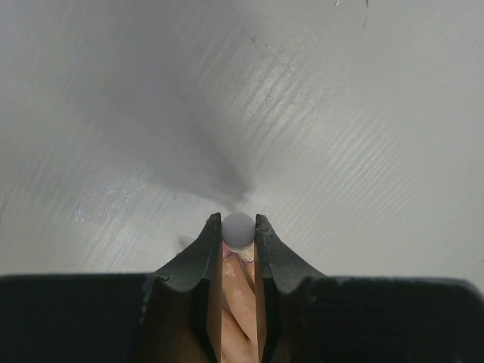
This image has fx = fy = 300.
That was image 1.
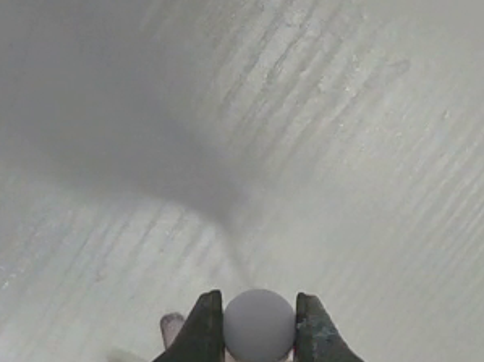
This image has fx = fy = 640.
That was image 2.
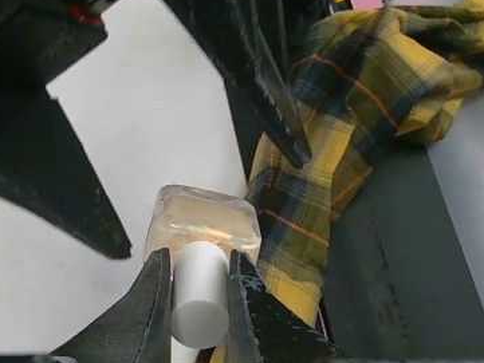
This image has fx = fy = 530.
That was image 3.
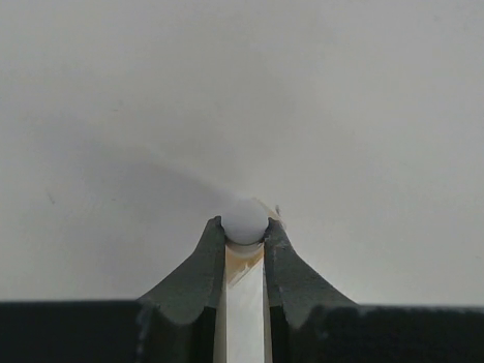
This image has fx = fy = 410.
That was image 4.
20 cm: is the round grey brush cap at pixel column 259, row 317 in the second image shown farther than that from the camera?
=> no
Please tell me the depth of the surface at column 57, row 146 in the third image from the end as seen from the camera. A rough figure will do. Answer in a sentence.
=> I'd estimate 16 cm.
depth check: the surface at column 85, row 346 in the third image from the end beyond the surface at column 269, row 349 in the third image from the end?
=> yes
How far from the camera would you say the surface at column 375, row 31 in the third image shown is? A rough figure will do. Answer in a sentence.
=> It's 42 cm away.
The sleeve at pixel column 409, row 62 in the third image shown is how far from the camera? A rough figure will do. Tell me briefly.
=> Approximately 41 cm.
